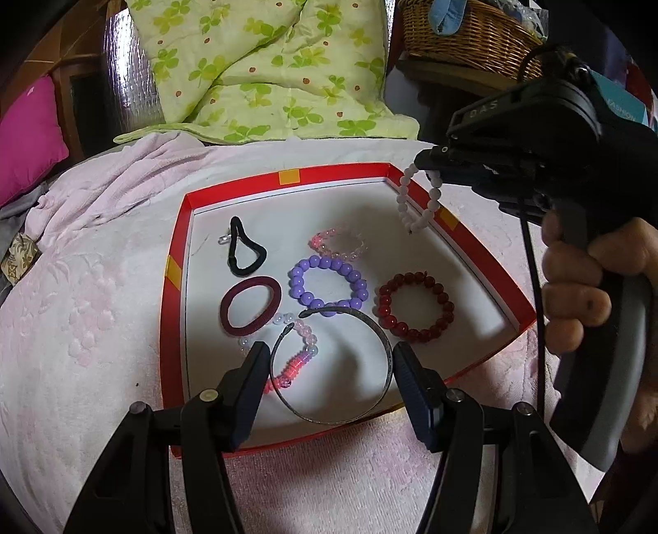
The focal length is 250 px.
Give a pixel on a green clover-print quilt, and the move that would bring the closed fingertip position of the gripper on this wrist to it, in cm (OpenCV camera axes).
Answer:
(263,69), offset (-18.4, -63.3, 37.4)

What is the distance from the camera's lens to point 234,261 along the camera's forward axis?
0.204 m

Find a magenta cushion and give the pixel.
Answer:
[29, 136]

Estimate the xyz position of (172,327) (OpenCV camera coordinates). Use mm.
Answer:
(-107, 32, 146)

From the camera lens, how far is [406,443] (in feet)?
0.401

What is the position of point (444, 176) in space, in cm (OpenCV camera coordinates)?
(9.0, -8.2, 16.9)

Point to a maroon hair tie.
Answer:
(249,304)

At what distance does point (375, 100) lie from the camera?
0.659m

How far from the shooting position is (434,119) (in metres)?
0.833

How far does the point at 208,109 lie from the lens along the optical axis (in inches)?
21.42

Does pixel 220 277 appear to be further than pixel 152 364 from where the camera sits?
Yes

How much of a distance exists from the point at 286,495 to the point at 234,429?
0.079 meters

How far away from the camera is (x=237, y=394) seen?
79 millimetres

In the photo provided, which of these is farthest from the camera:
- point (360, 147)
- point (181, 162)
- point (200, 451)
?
point (360, 147)

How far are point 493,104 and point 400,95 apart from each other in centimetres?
96.6

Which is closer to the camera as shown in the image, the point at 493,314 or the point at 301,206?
the point at 493,314

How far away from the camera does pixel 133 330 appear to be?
163 millimetres

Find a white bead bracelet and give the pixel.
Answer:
(415, 201)

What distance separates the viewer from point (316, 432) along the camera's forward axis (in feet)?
0.410

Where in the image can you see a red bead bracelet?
[415, 307]

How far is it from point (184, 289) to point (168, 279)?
2.1 centimetres

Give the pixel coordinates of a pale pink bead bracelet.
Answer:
(337, 244)

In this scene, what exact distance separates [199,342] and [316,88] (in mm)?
705
